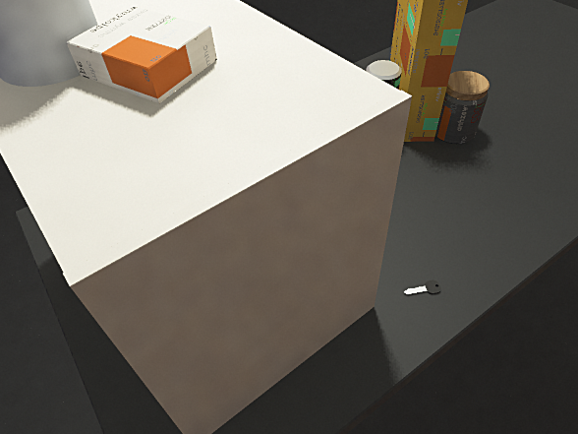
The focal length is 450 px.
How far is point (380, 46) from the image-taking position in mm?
2532

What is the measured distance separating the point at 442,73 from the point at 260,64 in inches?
15.63

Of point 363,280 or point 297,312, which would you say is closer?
point 297,312

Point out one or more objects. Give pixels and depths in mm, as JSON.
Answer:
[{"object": "box", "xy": [144, 52], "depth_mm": 331}, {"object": "key", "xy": [427, 287], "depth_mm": 564}, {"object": "jar", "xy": [462, 106], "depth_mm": 691}]

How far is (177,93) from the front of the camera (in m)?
0.347

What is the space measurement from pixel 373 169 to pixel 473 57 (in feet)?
2.368

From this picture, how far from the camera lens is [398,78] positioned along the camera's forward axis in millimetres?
664

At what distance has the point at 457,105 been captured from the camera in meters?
0.693

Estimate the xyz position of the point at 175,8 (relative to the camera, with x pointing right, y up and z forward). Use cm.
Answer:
(-11.4, 20.9, 45.0)

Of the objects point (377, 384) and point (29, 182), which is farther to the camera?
point (377, 384)

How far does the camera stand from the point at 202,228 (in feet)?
0.885

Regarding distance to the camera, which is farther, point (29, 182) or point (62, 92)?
point (62, 92)

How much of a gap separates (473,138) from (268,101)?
1.741ft

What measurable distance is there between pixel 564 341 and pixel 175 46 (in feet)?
4.691

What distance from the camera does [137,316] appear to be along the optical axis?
0.279m

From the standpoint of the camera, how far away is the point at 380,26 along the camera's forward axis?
2.696m

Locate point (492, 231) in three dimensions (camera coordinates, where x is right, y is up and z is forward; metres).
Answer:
(0.287, -0.021, 0.623)

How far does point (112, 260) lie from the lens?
0.791 ft
